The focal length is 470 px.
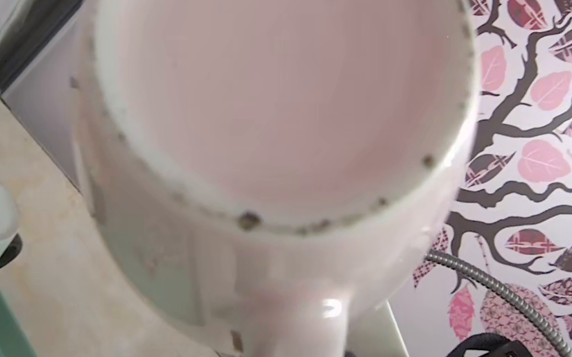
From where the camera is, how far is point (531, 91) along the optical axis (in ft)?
2.054

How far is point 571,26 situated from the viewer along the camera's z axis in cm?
60.3

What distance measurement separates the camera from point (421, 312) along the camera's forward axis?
70.7cm

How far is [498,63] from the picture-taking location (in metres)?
0.624

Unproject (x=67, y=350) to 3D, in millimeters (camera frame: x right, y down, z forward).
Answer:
(-211, 153, 470)

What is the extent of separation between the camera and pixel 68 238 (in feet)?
1.880

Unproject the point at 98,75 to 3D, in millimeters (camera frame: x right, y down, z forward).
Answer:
(-26, -14, 64)

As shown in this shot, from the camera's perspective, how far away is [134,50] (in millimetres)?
67

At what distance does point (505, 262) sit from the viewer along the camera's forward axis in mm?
678

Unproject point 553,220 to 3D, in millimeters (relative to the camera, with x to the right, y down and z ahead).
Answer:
(371, 51, 659)

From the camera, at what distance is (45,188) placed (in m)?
0.594

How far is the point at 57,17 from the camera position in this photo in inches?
25.77
